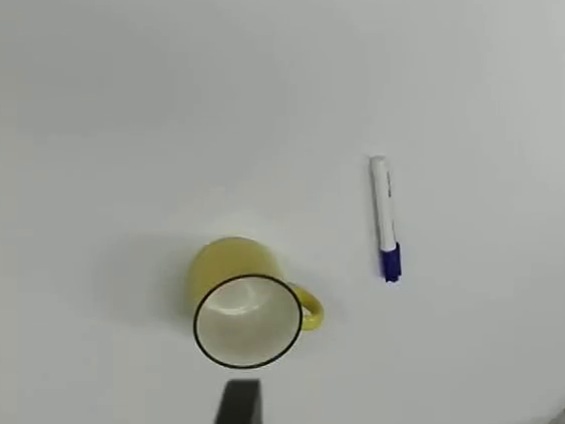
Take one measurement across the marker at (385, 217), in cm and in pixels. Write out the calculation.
Physical span ≈ 12.9 cm
Endpoints: (379, 156), (392, 281)
Apparent span = √((392 − 379)² + (281 − 156)²) = 126 px
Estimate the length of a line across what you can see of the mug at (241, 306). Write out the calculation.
Physical span ≈ 11.9 cm
Endpoints: (194, 258), (285, 351)
Apparent span = √((285 − 194)² + (351 − 258)²) = 130 px
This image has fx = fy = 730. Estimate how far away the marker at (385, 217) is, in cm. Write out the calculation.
Depth = focal length × physical span / apparent span = 730 × 12.9 / 126 = 74.7 cm
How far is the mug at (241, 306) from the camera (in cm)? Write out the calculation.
Depth = focal length × physical span / apparent span = 730 × 11.9 / 130 = 66.8 cm
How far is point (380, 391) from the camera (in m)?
0.843
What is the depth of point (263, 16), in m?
0.589
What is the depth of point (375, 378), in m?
0.830
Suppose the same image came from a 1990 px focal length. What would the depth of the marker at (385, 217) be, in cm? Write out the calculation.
Depth = focal length × physical span / apparent span = 1990 × 12.9 / 126 = 203.7 cm
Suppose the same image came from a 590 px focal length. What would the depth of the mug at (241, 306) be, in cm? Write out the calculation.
Depth = focal length × physical span / apparent span = 590 × 11.9 / 130 = 54.0 cm
